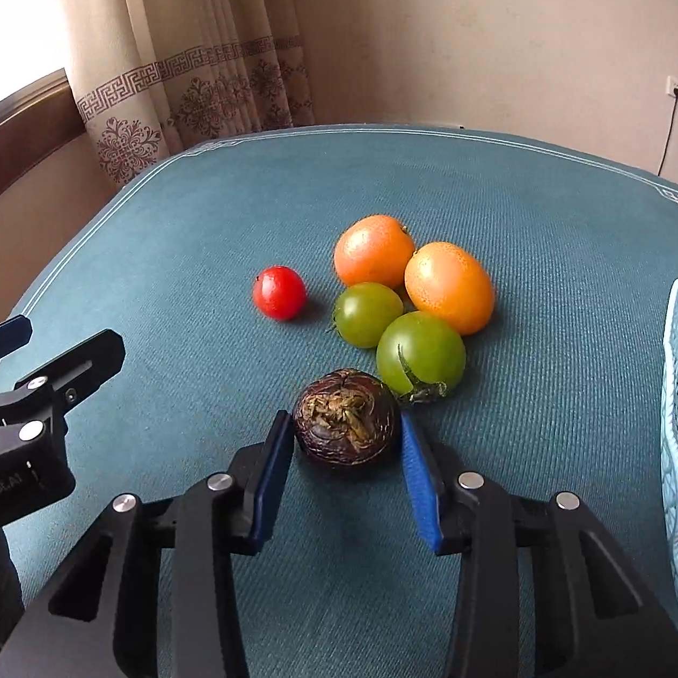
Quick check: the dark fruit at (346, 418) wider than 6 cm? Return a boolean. false
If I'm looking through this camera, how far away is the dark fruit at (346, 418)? From the lens, the dark fruit at (346, 418) is about 10.6 cm away.
